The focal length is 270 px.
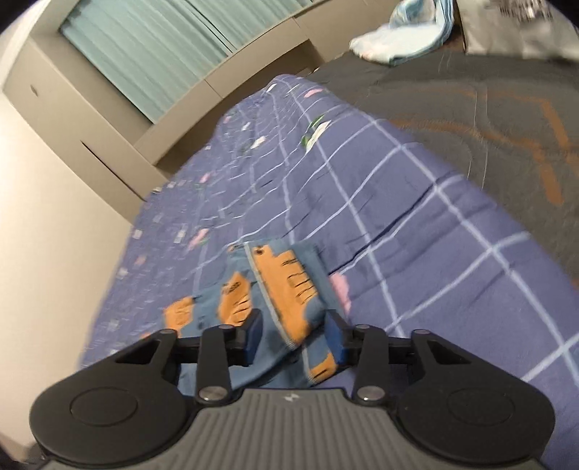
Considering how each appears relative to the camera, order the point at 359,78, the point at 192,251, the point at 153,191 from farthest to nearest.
the point at 153,191 → the point at 359,78 → the point at 192,251

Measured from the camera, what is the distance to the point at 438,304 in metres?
0.113

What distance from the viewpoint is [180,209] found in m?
0.653

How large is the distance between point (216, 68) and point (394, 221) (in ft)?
5.552

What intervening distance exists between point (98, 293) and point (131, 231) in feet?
2.223

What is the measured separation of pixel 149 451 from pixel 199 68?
2.299 meters

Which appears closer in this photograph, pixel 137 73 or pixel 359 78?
pixel 359 78

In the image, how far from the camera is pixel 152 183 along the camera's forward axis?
69.26 inches

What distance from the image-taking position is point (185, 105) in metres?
1.454

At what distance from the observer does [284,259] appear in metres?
0.193

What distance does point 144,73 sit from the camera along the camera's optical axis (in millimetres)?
1586

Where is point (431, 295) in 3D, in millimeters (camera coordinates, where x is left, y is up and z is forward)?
(-69, -22, 119)

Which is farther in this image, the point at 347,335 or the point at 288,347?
the point at 288,347

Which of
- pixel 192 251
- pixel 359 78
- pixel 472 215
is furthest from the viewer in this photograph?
pixel 359 78

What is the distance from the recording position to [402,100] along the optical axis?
36.0 centimetres

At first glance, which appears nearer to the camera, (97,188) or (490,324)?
(490,324)

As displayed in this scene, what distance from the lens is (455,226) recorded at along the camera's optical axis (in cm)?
13.0

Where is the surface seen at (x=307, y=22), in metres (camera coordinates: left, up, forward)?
(-0.093, 1.388, 1.189)

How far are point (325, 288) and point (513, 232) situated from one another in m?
0.122

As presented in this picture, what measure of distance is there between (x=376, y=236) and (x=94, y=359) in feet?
2.115

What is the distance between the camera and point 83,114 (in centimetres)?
129.8

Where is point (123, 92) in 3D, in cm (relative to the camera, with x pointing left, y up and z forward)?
(142.0, 133.3, 163.5)

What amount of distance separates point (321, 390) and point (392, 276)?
0.346ft
